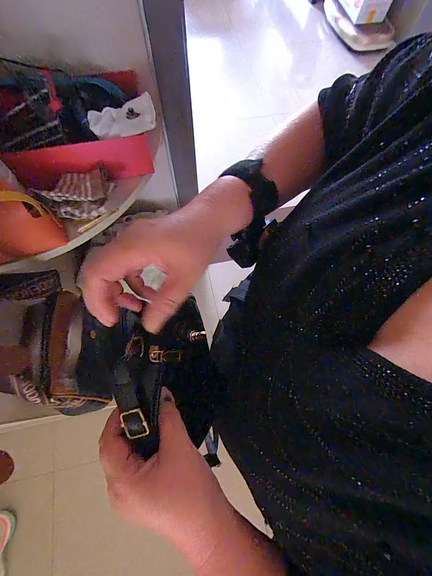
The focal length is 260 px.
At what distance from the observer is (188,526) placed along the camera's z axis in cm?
19.1

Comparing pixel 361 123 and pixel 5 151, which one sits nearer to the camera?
pixel 361 123

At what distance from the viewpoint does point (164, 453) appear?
0.214 m

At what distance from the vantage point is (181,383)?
0.339 meters

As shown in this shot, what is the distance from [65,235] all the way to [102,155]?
0.525 ft

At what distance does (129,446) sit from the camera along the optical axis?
0.209 m

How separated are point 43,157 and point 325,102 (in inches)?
17.57

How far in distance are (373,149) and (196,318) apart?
0.848 ft

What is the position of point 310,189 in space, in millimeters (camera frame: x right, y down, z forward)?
(98, -102, 263)

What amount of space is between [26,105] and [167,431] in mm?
507

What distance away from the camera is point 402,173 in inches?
8.95

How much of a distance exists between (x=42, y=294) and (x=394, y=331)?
1.656ft

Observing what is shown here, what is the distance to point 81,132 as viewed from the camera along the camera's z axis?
43.8 centimetres

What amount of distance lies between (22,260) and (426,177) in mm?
570

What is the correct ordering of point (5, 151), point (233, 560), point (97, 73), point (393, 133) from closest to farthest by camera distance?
point (233, 560), point (393, 133), point (5, 151), point (97, 73)

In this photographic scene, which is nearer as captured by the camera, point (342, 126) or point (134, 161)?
point (342, 126)

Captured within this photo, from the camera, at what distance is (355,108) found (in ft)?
0.742

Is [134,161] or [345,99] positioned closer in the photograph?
[345,99]

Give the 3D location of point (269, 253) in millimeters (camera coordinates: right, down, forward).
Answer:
(63, -41, 299)

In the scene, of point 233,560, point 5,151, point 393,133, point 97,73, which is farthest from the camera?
point 97,73

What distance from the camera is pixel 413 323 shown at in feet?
0.433

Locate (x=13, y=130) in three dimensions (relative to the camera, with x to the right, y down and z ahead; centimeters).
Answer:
(-31.3, -24.4, 39.6)

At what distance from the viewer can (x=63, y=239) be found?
454 millimetres
